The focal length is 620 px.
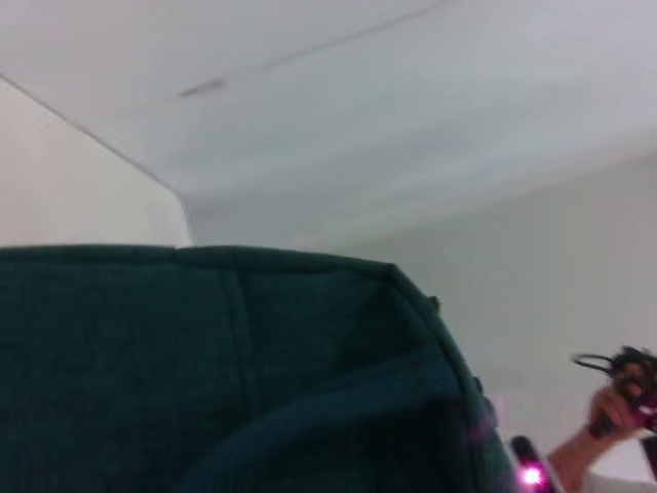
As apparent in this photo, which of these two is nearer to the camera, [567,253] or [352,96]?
[352,96]

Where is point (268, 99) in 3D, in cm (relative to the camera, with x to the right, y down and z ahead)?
(-5.3, -15.0, 62.2)

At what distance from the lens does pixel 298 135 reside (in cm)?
73.2

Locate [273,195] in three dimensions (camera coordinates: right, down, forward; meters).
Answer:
(-0.074, -0.082, 0.951)

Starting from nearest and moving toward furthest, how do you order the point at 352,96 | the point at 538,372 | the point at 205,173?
the point at 352,96 < the point at 205,173 < the point at 538,372

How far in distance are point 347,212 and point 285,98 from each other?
1.873 ft

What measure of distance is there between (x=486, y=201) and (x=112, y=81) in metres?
1.13

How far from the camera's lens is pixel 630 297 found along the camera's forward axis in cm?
151.4

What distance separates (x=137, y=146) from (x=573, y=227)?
47.00 inches

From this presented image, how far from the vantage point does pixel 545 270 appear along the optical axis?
1533 millimetres

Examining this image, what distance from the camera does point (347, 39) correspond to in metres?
0.55

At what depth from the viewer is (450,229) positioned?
1560 millimetres

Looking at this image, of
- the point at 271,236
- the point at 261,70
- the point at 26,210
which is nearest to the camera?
the point at 26,210

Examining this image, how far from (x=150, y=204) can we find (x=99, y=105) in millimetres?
189

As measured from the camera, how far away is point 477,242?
5.091ft

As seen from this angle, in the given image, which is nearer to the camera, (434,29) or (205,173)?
(434,29)

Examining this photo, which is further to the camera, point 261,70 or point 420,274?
point 420,274

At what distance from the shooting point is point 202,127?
65.4 cm

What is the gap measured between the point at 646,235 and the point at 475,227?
0.40 m

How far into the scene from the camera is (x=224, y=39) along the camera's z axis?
50.0cm

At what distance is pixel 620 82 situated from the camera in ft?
2.85

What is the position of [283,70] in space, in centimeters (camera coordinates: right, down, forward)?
(-3.5, -16.4, 57.2)

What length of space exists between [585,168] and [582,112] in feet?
1.74
